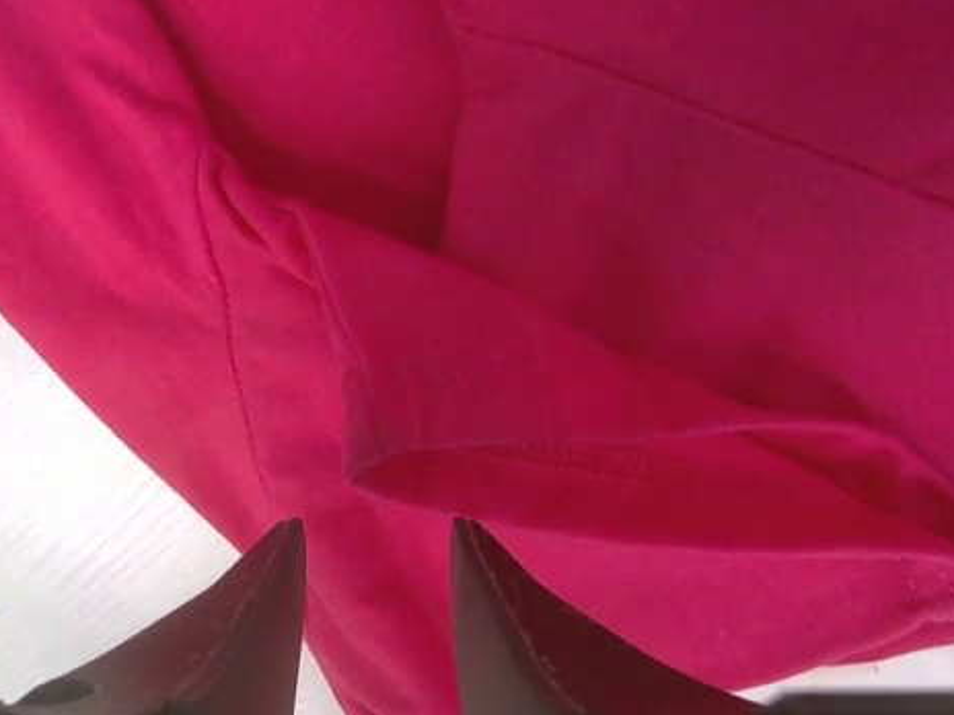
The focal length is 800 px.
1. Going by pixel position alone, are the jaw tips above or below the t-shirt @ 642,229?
below
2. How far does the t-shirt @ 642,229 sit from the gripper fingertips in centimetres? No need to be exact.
8
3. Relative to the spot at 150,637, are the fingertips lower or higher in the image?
higher
